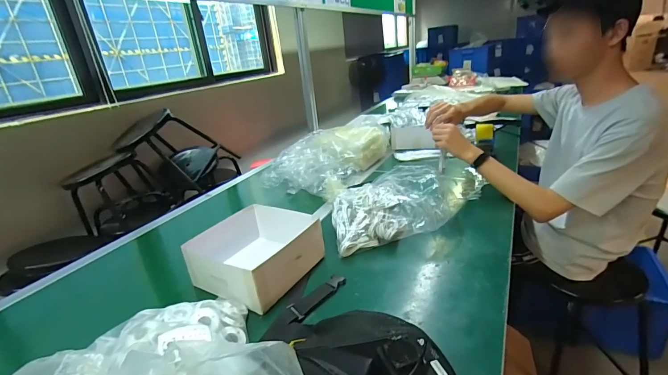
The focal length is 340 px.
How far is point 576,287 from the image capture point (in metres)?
1.048

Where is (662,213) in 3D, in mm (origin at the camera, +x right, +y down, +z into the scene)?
(1683, 134, 1724)

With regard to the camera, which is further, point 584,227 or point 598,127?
point 584,227

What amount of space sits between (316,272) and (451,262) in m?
0.283

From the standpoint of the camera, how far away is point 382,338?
18.39 inches

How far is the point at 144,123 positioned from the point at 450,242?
158.6 cm

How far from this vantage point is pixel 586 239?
0.964 metres

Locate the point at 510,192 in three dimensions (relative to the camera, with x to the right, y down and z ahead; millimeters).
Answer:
(475, 14, 906)

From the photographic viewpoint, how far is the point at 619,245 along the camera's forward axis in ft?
3.165

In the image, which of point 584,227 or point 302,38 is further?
point 302,38

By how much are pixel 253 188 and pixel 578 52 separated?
972 mm

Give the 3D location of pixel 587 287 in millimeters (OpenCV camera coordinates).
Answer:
(778, 308, 1034)

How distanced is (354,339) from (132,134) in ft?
5.482

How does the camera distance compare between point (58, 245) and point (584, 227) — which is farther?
point (58, 245)

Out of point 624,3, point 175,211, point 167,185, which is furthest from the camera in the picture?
point 167,185

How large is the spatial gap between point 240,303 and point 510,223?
619 mm

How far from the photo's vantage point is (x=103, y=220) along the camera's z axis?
1660 millimetres

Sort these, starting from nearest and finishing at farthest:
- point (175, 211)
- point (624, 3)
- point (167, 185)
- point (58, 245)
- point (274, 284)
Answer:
point (274, 284) < point (624, 3) < point (175, 211) < point (58, 245) < point (167, 185)

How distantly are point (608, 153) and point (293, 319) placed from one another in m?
0.804

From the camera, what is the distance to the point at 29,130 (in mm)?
1479

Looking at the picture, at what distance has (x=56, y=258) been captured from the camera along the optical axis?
145.9 cm

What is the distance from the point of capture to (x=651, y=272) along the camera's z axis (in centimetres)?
144.9

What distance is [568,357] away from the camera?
1.431 meters
